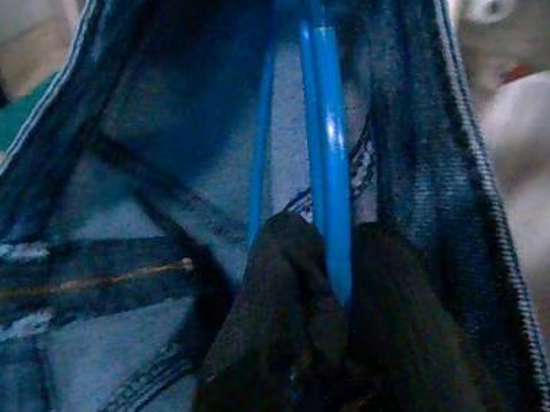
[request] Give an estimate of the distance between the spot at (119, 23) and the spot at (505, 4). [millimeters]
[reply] About 502mm.
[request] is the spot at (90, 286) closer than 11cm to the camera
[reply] Nope.
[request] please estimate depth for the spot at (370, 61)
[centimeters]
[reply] About 11.2cm.
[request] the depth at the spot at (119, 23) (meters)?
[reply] About 0.127m.
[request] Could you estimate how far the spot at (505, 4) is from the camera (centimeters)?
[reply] About 52.7cm.
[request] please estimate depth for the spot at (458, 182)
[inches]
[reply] About 4.0in.
